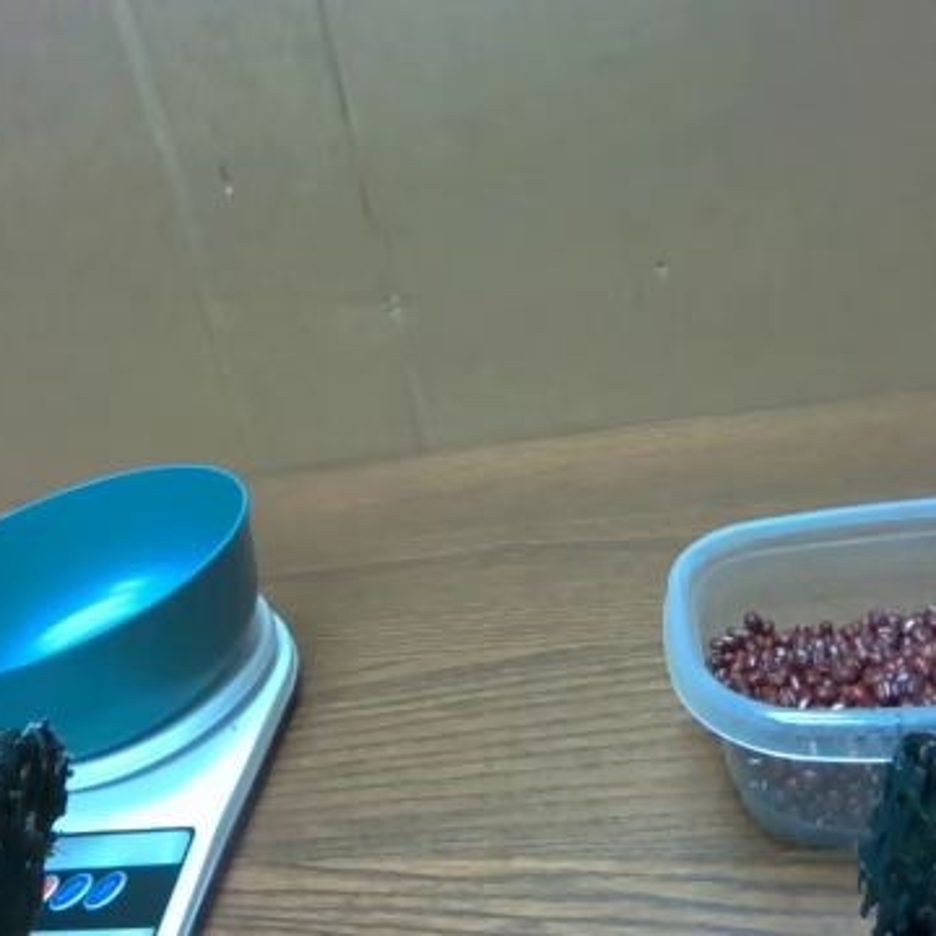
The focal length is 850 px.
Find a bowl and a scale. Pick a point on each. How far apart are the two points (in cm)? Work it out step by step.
Bowl: at (87, 659), depth ≈ 30.9 cm
Scale: at (162, 791), depth ≈ 34.1 cm
Difference in the image plane ≈ 6.3 cm
Depth difference = 34.1 - 30.9 = 3.2 cm
Straight-line distance = √(difference in the image plane² + depth difference²) = √(6.3² + 3.2²) = 7.1 cm
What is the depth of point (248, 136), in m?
0.575
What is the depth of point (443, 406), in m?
0.641
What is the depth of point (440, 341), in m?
0.619
